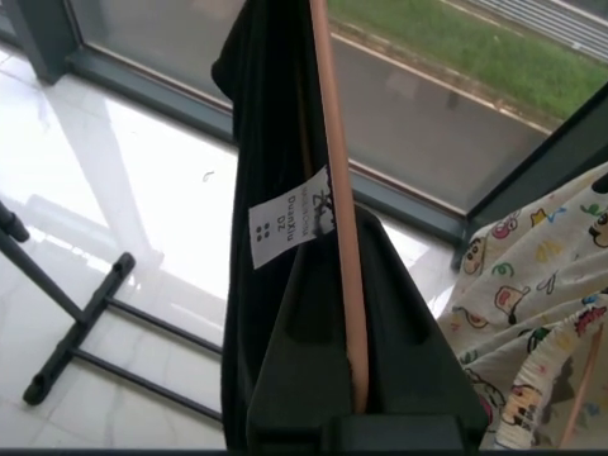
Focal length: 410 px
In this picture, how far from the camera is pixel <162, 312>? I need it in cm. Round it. About 116 centimetres from the camera.
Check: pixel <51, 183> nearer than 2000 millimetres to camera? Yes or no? Yes
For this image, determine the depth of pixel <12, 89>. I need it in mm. It's roughly 1413 millimetres from the lens.
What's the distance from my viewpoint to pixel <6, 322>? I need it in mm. 1061 millimetres, roughly.
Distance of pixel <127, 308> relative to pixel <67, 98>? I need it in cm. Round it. I'd say 83 centimetres.
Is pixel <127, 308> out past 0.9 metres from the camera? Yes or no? Yes
